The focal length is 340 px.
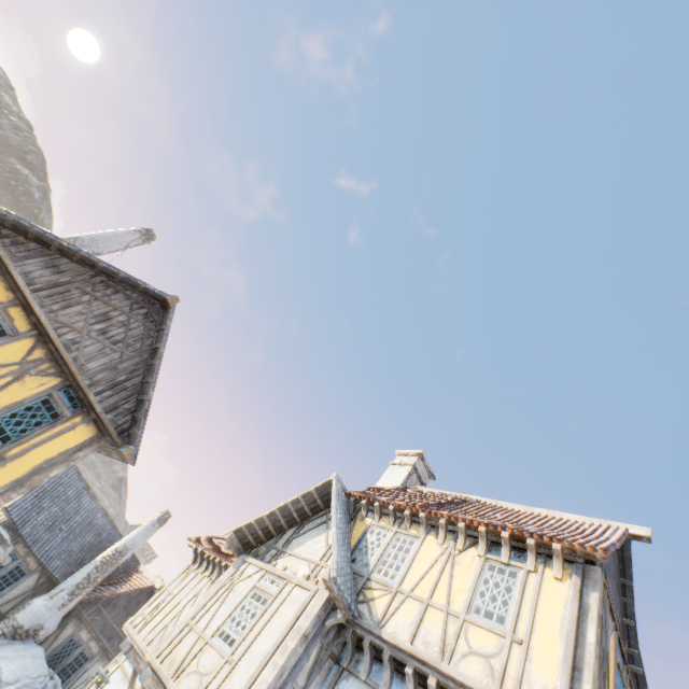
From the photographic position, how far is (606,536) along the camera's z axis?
26.5ft

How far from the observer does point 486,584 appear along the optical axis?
7.25 metres

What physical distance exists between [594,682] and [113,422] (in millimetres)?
11297

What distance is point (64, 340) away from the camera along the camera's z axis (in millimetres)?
8711

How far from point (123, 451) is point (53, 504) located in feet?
43.6

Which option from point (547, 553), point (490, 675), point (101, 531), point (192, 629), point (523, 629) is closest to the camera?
point (490, 675)

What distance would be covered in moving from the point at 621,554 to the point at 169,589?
1445 centimetres

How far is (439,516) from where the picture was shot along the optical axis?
8.84m

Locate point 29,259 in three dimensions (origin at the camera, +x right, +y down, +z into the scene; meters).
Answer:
(-7.69, -2.06, 8.41)

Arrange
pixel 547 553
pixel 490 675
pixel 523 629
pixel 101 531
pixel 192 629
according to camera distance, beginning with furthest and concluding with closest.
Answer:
1. pixel 101 531
2. pixel 192 629
3. pixel 547 553
4. pixel 523 629
5. pixel 490 675

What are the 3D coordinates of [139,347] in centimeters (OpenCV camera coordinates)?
(-592, 8, 995)

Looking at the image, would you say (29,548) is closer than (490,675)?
No

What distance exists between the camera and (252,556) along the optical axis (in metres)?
10.5

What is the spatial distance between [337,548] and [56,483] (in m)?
17.7

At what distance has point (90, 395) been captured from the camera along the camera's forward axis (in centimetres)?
893

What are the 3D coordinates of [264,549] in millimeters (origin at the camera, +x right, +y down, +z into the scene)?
(-2477, 6334, 10641)

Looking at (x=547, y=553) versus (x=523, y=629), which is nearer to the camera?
(x=523, y=629)

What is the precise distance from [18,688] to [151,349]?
1401cm

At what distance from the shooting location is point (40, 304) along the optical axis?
27.7 feet

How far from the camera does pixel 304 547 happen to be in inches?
391

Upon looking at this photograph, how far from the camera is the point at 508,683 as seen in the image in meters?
5.66

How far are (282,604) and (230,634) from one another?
51.6 inches
